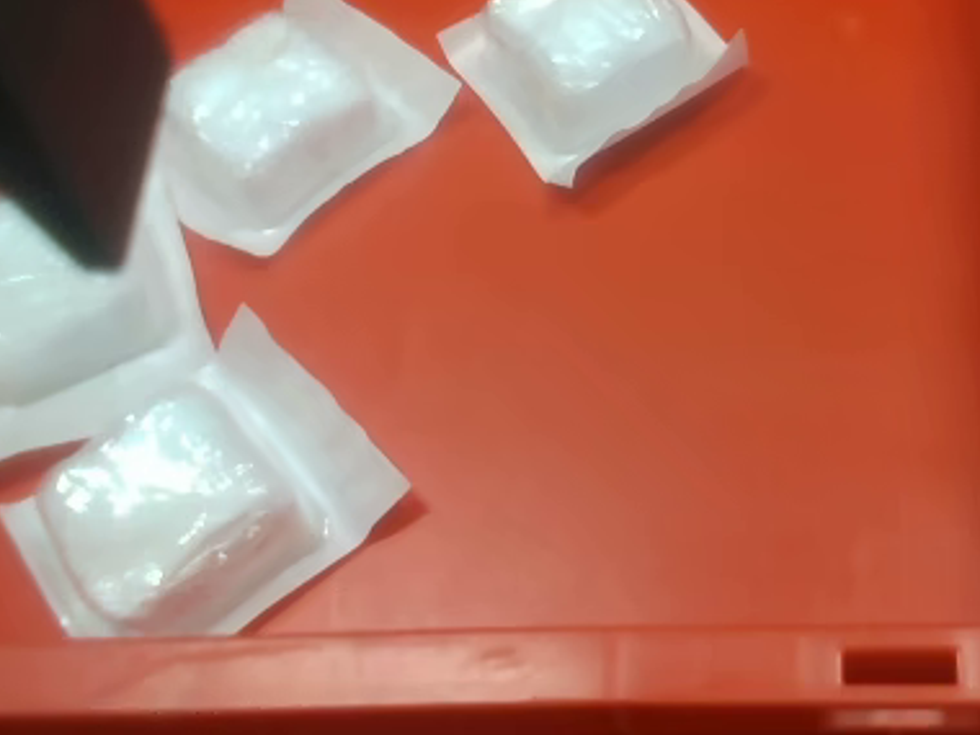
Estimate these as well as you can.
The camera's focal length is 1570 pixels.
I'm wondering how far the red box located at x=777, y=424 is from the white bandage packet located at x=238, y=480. About 135 millimetres.
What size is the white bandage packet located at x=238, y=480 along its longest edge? It's about 85 millimetres long.
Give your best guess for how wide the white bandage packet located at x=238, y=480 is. About 59 millimetres, judging by the image.
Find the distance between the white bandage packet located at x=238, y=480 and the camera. About 384 millimetres from the camera.
